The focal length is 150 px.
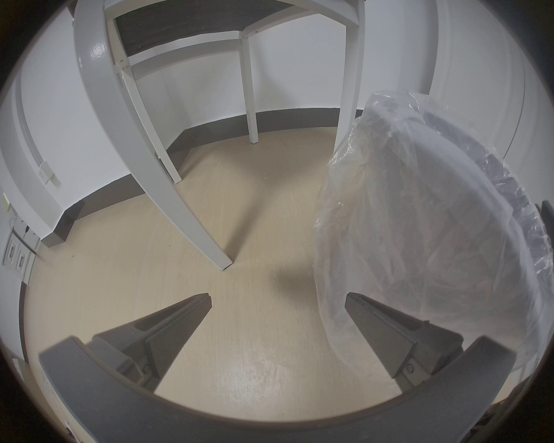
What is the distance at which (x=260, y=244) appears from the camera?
0.289 m

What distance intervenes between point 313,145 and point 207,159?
40.8cm

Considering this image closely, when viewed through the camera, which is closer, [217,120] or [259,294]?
[259,294]

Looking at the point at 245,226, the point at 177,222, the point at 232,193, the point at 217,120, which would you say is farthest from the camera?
the point at 217,120

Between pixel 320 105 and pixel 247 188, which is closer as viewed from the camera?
pixel 247 188

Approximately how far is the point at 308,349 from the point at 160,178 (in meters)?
0.281

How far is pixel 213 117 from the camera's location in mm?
526

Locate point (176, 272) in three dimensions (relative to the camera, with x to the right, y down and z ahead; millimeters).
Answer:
(-204, 103, 260)

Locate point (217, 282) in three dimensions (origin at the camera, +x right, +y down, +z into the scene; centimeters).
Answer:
(-10.8, 10.9, 24.8)

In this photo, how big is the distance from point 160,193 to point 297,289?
23.2cm

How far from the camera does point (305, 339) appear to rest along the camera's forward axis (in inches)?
7.29

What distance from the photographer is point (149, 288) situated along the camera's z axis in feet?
0.777

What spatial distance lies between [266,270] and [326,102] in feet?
2.398

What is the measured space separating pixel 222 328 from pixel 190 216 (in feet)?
0.605

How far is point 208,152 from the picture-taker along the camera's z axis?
548 millimetres

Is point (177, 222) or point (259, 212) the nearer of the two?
point (177, 222)

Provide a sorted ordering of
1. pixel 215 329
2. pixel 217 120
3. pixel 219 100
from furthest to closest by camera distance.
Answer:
1. pixel 217 120
2. pixel 219 100
3. pixel 215 329

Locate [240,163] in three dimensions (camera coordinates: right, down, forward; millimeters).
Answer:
(-122, -197, 471)

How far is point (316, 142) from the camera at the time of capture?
53.5 centimetres

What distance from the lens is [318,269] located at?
24.7cm

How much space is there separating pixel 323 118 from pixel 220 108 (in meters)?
0.465

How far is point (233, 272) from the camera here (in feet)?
0.848

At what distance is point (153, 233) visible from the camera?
12.63 inches
